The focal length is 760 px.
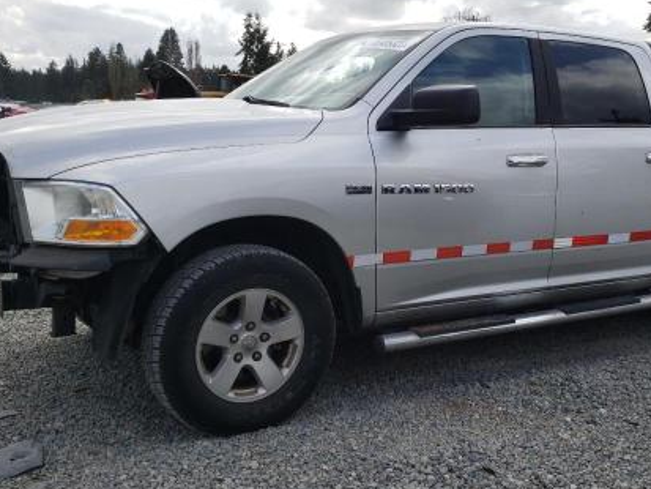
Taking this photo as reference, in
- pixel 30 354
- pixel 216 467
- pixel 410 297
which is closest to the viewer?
pixel 216 467

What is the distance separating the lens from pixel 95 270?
297cm

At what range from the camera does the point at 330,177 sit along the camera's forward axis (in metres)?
3.35

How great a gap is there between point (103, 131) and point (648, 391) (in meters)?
2.95

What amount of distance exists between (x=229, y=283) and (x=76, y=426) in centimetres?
98

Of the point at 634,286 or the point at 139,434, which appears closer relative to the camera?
the point at 139,434

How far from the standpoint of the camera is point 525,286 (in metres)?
4.00

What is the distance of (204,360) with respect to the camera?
3293 mm

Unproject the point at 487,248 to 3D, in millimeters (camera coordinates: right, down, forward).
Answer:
(819, 20, 3789)

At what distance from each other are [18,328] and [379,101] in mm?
2739

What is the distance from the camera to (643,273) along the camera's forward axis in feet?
14.6

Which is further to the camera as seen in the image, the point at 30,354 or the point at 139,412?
the point at 30,354

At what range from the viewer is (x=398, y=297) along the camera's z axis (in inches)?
143

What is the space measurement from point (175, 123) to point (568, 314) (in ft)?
7.50

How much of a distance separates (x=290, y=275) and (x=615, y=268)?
2.12 m

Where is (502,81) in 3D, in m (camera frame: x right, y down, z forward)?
(0.93, -0.86, 3.93)

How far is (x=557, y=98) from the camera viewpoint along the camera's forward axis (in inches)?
159

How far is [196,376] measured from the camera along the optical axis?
3.16 metres

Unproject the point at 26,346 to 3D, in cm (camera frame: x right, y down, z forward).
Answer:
(-170, 58, 453)

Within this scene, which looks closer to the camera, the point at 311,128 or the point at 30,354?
the point at 311,128

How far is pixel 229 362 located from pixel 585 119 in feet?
7.78

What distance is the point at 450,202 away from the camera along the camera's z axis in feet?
11.9

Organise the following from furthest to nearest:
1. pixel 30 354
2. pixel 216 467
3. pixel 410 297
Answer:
pixel 30 354 → pixel 410 297 → pixel 216 467
